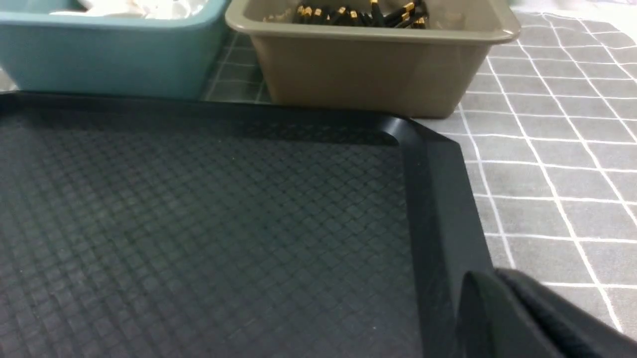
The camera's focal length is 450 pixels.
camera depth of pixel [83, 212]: 30.9 cm
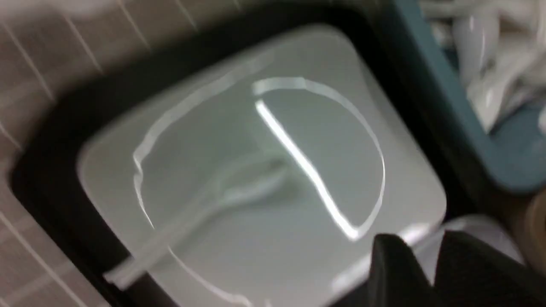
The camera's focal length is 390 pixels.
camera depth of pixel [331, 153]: 33.9 cm
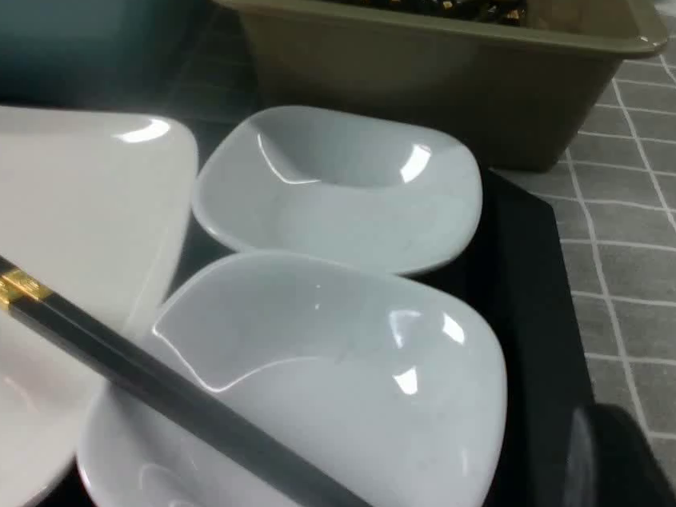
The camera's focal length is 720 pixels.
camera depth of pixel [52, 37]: 37.5 cm
